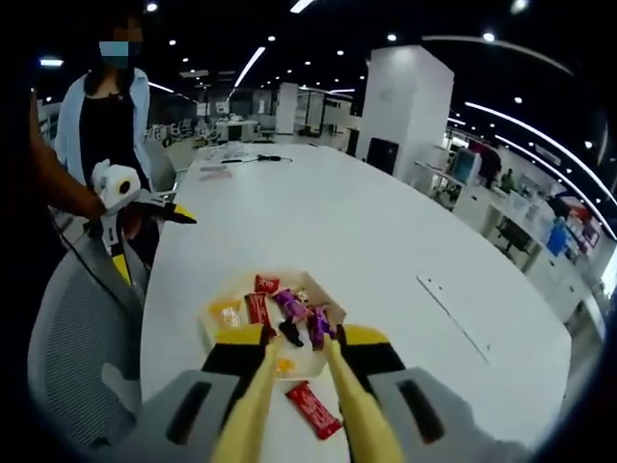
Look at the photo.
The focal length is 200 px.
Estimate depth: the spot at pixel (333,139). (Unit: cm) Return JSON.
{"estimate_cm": 550}
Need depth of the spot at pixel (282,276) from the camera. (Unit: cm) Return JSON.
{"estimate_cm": 36}
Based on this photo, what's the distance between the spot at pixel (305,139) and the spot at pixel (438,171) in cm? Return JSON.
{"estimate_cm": 453}
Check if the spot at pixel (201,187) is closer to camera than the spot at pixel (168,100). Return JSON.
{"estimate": true}
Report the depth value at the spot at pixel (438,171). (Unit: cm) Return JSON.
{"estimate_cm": 197}
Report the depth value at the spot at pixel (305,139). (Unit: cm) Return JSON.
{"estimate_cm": 562}
